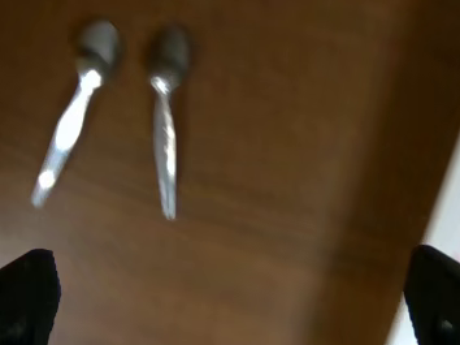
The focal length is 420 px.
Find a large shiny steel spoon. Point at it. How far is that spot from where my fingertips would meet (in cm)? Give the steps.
Where the fingertips would meet: at (230, 270), depth ≈ 9.5 cm
Large shiny steel spoon: at (172, 43), depth ≈ 27.8 cm
Ahead = object depth - fingertip depth = 27.8 - 9.5 = 18.3 cm
Right of the fingertips ≈ -4.0 cm
Down from the fingertips ≈ -8.5 cm
Total distance = √(ahead² + right² + down²) = √(18.3² + (-4.0)² + (-8.5)²) = 20.6 cm
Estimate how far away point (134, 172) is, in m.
0.292
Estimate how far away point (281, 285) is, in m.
0.293
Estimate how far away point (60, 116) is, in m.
0.291
